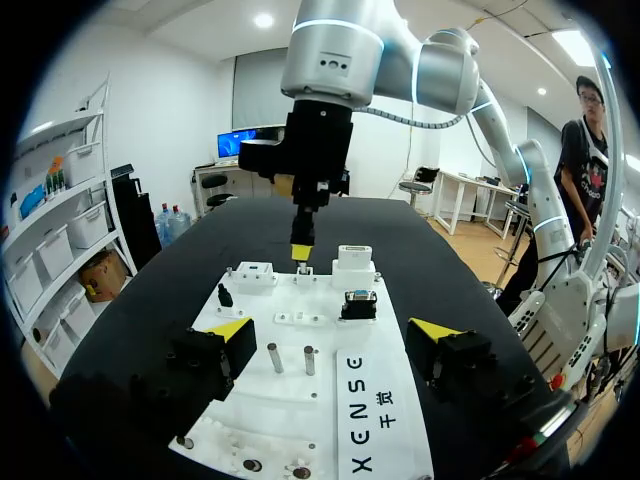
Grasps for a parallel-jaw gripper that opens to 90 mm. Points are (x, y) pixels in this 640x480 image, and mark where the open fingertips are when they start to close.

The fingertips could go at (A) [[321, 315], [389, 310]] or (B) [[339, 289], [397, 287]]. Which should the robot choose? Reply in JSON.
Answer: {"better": "A", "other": "misses"}

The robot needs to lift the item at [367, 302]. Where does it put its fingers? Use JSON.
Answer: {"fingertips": [[321, 318], [389, 308]]}

